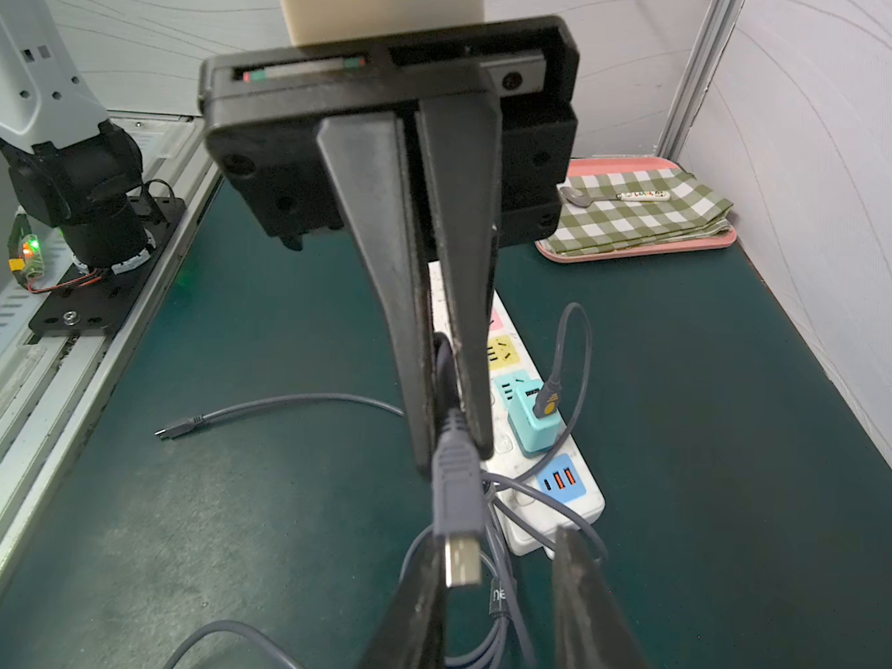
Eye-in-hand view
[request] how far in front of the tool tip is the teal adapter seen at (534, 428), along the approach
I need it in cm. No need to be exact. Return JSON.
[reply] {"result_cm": 21}
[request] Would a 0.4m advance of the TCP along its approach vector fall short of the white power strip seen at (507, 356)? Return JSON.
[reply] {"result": false}
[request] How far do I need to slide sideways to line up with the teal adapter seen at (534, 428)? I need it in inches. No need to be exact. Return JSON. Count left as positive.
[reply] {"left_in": -1}
